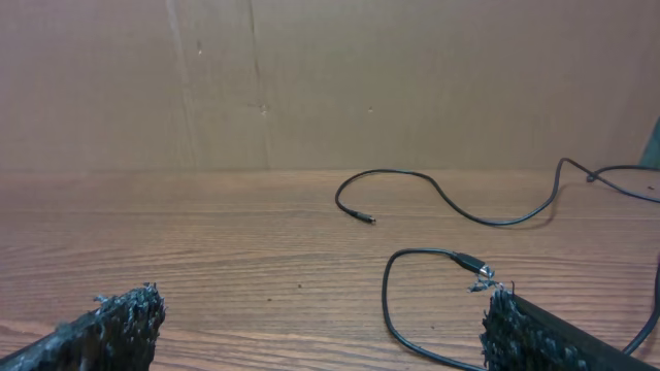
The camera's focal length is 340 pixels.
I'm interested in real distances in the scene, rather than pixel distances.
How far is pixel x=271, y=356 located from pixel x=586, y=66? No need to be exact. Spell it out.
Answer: Sixty-two centimetres.
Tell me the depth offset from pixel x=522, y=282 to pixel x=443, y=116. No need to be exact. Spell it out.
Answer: Twenty-three centimetres.
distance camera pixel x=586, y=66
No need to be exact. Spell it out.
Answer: Fifty-three centimetres.
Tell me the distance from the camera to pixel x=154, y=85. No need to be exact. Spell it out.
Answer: Sixty-one centimetres.
